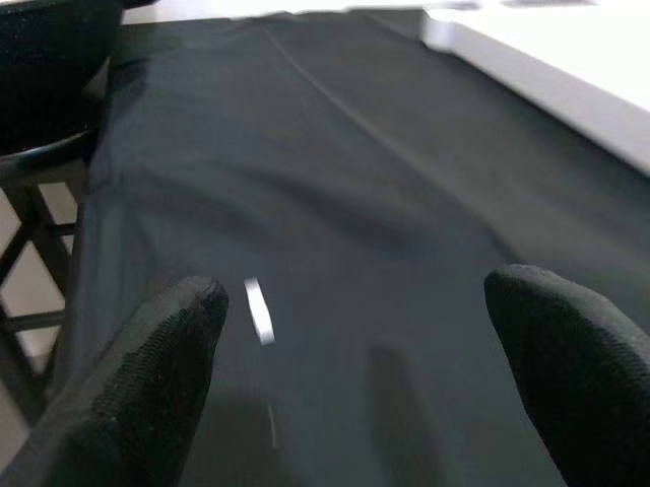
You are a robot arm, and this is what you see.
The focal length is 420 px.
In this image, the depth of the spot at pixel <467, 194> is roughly 258 mm.
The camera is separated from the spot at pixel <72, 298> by 194 mm.
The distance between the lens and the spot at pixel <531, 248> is 220 mm.
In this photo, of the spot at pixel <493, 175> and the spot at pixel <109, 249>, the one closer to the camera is the spot at pixel <109, 249>.
